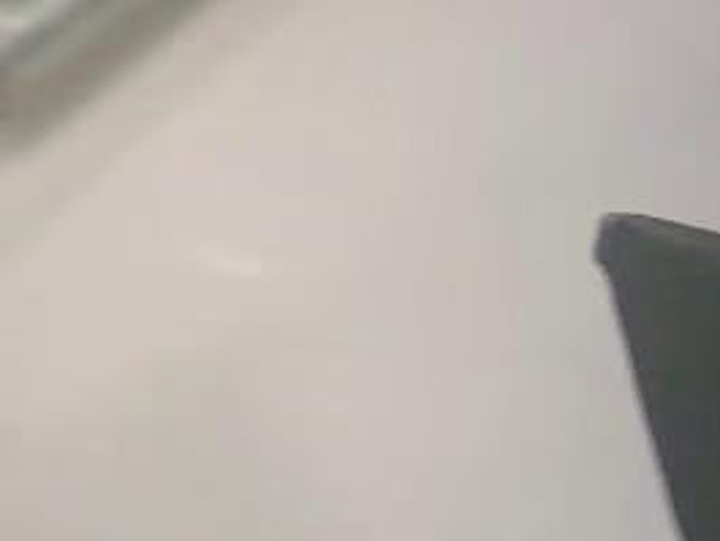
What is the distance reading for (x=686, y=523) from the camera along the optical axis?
9.0 cm

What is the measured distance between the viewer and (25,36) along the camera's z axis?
0.211m

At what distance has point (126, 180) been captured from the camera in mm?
197

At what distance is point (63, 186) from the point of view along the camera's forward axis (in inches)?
7.62

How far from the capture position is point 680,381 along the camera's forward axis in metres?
0.093
